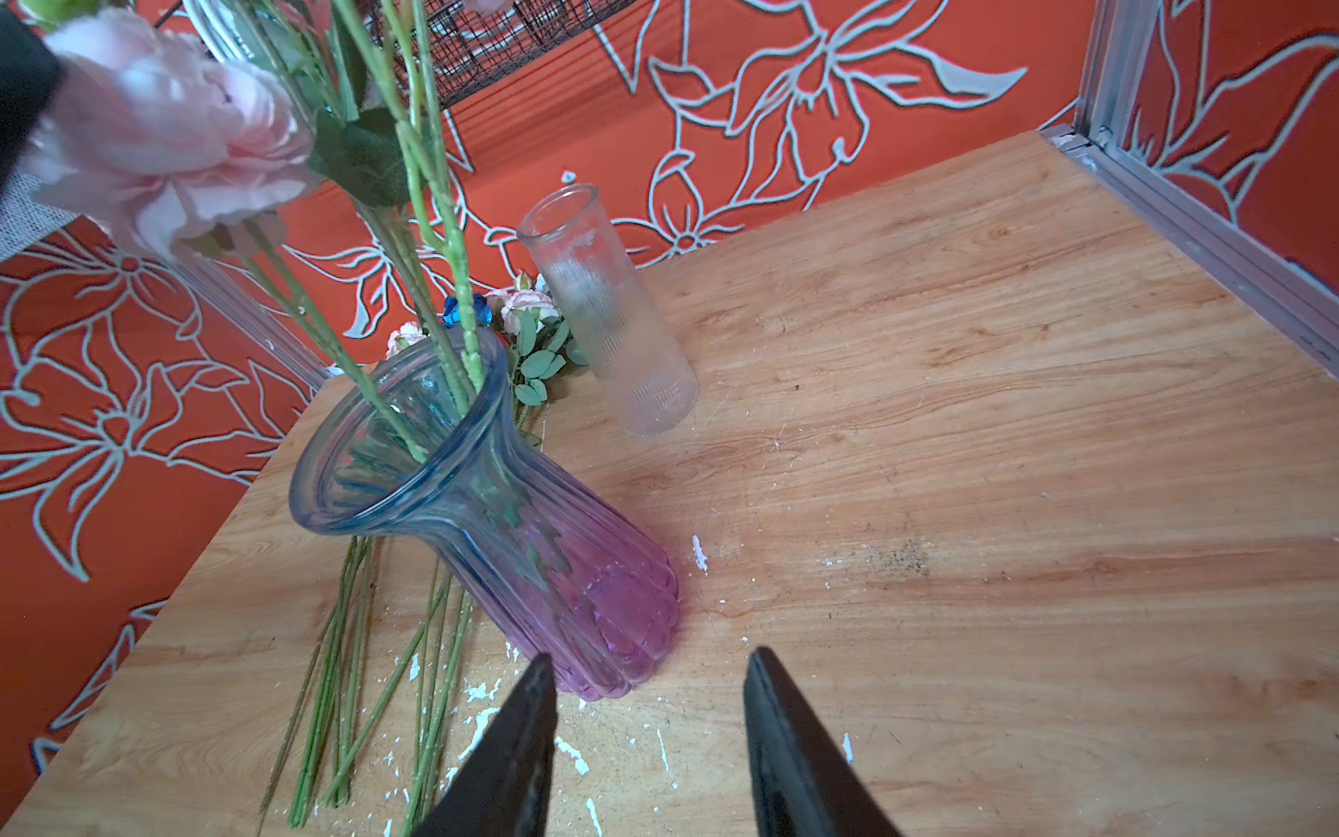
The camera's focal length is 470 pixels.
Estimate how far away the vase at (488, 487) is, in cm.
26.4
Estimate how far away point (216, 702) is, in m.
0.455
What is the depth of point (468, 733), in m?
0.334
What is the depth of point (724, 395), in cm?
44.1
